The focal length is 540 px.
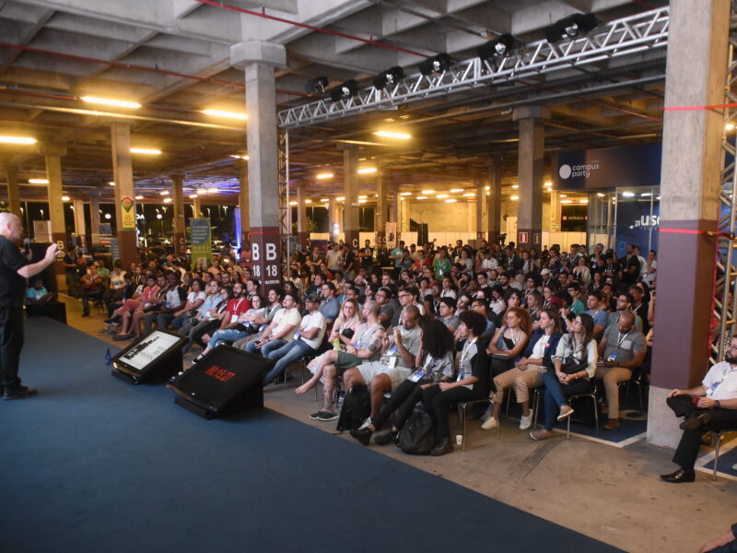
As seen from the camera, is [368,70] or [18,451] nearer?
[18,451]

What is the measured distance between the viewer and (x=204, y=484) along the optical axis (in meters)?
3.42

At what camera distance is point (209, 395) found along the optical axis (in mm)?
4673

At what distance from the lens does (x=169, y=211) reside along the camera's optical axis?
5196 cm

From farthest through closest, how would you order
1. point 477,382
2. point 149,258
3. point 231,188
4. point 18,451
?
point 231,188, point 149,258, point 477,382, point 18,451

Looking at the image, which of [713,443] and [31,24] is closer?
[713,443]

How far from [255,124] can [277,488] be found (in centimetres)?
805

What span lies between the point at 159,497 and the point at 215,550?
71 centimetres

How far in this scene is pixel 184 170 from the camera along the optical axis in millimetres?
27658

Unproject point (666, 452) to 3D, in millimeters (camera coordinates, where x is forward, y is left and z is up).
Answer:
(4439, -2570, -1521)

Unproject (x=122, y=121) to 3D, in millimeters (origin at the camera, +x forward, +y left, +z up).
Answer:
(15389, 6611, 4209)

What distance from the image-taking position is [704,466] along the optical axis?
4131 mm

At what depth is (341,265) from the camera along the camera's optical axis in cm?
1707

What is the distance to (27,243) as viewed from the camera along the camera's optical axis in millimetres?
6004

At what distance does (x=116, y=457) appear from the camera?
12.5ft

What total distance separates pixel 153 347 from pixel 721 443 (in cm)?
566

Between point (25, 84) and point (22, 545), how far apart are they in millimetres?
12715

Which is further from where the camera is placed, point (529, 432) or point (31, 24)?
point (31, 24)

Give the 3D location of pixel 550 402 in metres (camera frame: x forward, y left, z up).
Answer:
(4.92, -1.71, -1.18)

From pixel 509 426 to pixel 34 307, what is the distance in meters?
8.52

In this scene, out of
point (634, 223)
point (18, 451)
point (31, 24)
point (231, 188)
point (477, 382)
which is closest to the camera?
point (18, 451)

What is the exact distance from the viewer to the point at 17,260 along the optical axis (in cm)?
482

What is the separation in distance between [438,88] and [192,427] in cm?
705
